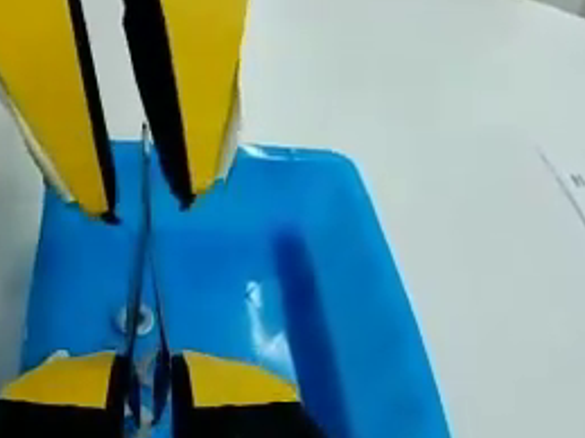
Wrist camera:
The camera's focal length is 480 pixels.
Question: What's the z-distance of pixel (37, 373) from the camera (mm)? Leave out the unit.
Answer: 87

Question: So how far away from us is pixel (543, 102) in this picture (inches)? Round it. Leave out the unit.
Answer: 18

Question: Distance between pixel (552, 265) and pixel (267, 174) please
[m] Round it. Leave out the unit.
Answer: 0.21

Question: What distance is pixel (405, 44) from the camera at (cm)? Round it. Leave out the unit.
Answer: 44

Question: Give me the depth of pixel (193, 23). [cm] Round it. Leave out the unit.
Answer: 8

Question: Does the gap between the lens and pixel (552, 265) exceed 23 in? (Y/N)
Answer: N

